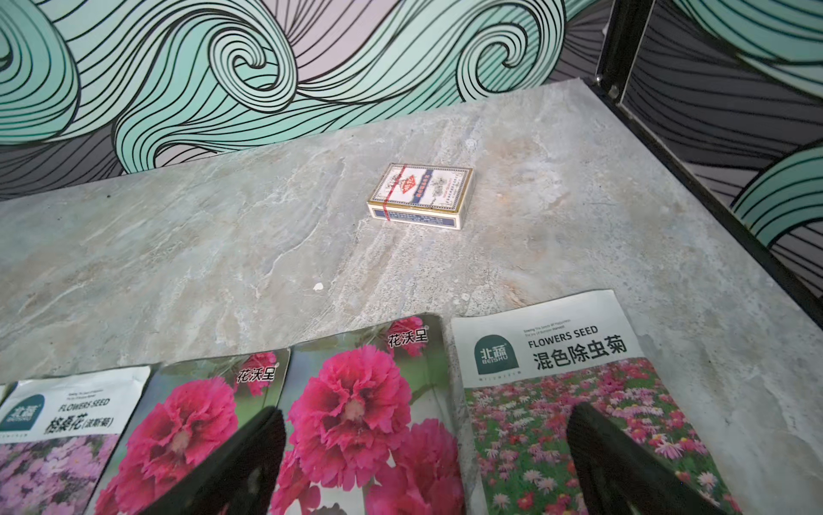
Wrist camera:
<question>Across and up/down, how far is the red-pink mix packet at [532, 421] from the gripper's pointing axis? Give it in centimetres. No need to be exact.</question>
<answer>right: 6 centimetres and down: 6 centimetres</answer>
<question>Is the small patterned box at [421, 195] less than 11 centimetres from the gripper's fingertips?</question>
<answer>no</answer>
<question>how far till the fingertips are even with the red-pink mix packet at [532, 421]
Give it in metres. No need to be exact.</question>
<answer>roughly 0.04 metres</answer>
